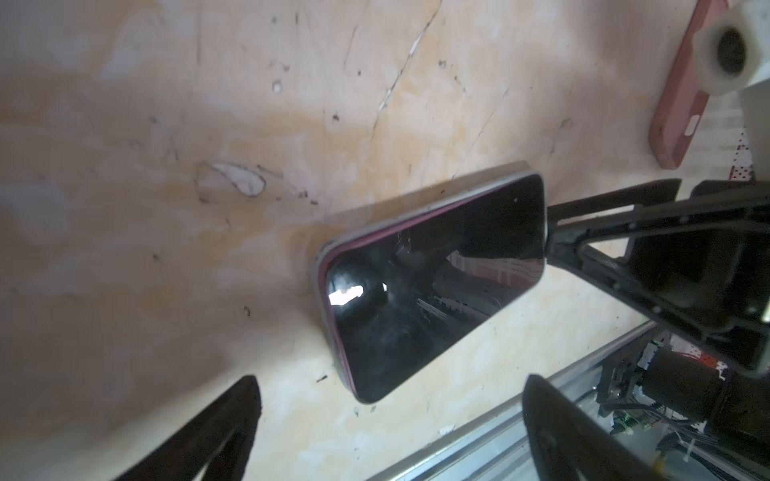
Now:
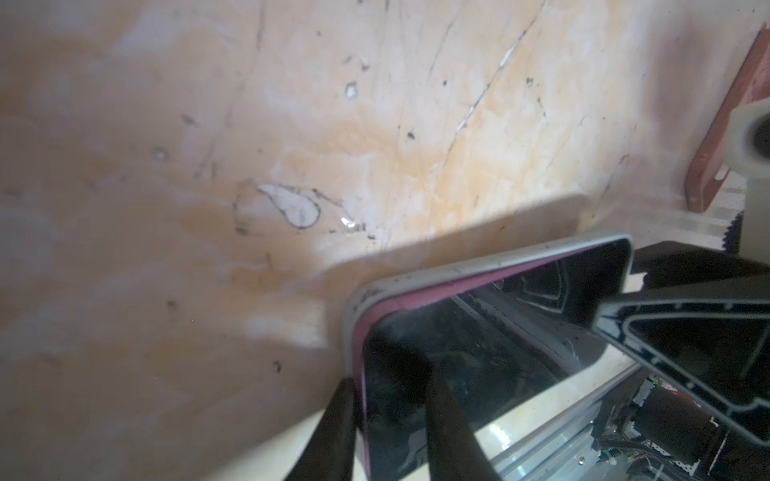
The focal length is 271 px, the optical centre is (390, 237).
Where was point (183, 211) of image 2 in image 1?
[157, 186]
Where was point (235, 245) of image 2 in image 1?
[200, 211]
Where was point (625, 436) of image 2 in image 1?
[632, 399]
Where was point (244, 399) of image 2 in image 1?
[223, 337]
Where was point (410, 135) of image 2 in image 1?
[335, 117]
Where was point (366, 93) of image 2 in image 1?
[290, 88]
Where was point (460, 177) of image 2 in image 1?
[389, 149]
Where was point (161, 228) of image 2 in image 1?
[142, 199]
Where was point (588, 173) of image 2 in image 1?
[526, 138]
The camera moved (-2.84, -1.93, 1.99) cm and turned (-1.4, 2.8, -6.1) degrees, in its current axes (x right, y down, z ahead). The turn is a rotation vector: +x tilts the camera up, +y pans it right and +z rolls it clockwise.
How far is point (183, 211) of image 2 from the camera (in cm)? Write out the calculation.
In image 1: (157, 186)
Lens distortion: small
Without the rotation = (157, 186) rotated by (1.4, -2.8, 6.1) degrees = (139, 150)
Shift in y = 150 - 211 = -61 px
Pixels from centre = 150 - 237 = -87 px
Depth = (focal length * move down - pixels from centre * move ahead) / shift = (271 * (-1.93) - (-87) * 1.99) / (-61) = (-523.03 - (-173.13)) / (-61) = -349.9 / (-61) = 5.7 cm
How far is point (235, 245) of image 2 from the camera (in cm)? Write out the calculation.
In image 1: (200, 211)
Lens distortion: small
Without the rotation = (200, 211) rotated by (1.4, -2.8, 6.1) degrees = (183, 182)
Shift in y = 182 - 245 = -63 px
Pixels from centre = 182 - 237 = -55 px
Depth = (focal length * move down - pixels from centre * move ahead) / shift = (271 * (-1.93) - (-55) * 1.99) / (-63) = (-523.03 - (-109.45)) / (-63) = -413.58 / (-63) = 6.6 cm
